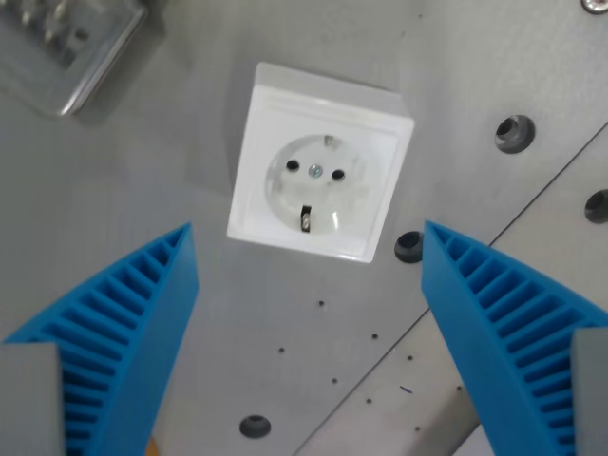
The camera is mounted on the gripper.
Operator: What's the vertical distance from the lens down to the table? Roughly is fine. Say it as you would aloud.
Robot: ten inches
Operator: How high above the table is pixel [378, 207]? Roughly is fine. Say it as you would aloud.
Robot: two inches
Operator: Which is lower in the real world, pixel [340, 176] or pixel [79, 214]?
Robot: pixel [79, 214]
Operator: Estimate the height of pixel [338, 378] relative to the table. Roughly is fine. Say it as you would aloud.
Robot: zero inches
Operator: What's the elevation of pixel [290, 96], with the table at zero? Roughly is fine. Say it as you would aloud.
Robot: two inches
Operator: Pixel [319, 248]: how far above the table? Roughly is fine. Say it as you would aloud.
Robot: two inches
